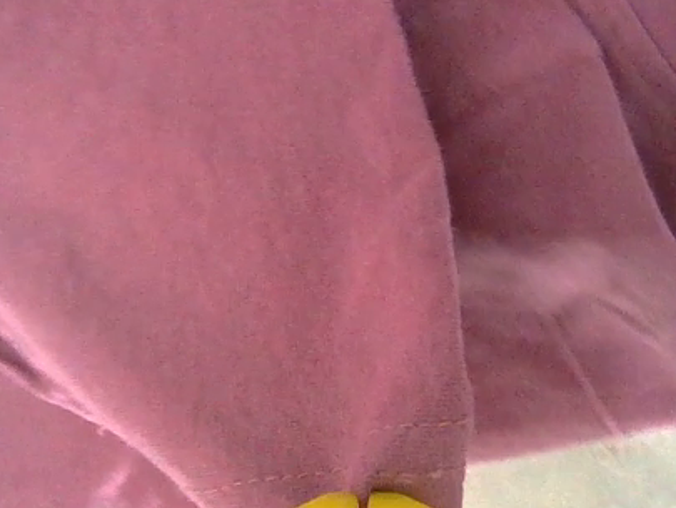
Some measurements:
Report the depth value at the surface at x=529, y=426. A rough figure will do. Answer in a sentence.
The camera depth at the surface at x=529, y=426 is 15cm.
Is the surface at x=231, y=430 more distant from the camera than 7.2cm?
Yes.
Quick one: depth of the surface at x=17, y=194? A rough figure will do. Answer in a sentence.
In camera coordinates, the surface at x=17, y=194 has a depth of 17cm.
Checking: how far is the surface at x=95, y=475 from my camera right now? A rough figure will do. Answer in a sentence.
Seen from the camera, the surface at x=95, y=475 lies at a depth of 23cm.
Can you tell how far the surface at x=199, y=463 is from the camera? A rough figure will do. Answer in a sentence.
The distance between the lens and the surface at x=199, y=463 is 16cm.
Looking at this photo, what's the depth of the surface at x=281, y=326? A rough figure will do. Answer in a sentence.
In this image, the depth of the surface at x=281, y=326 is roughly 15cm.
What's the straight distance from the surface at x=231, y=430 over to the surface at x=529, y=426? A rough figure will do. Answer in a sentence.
A string stretched from the surface at x=231, y=430 to the surface at x=529, y=426 would measure 7cm.
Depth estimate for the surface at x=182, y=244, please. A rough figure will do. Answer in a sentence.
The photo places the surface at x=182, y=244 at a depth of 16cm.
